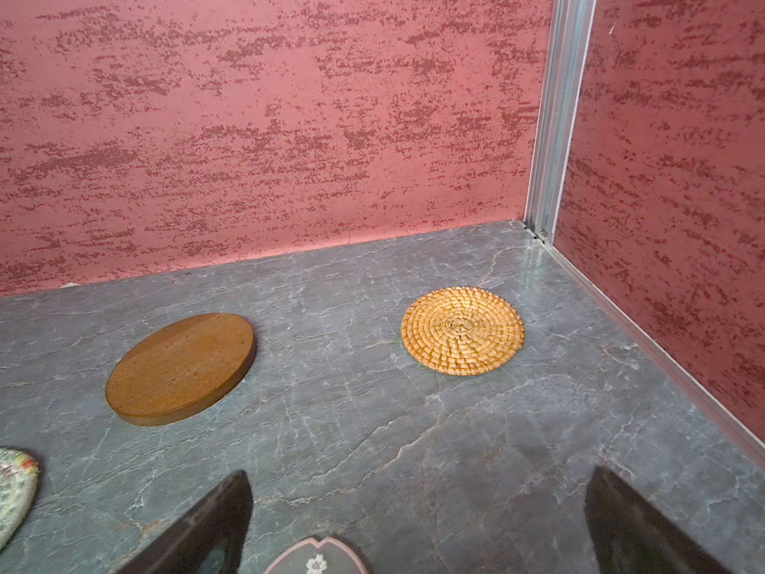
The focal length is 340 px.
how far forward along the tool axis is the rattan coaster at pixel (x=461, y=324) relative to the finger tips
About 20 cm along the axis.
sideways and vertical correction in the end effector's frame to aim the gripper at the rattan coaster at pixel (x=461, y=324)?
The gripper should go 5 cm to the right and 7 cm down.
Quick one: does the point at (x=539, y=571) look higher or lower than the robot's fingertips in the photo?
In the photo, the point at (x=539, y=571) appears lower than the robot's fingertips.
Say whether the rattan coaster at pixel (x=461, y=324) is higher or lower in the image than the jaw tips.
In the image, the rattan coaster at pixel (x=461, y=324) appears higher than the jaw tips.
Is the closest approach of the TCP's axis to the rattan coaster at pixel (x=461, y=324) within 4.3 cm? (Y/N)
N
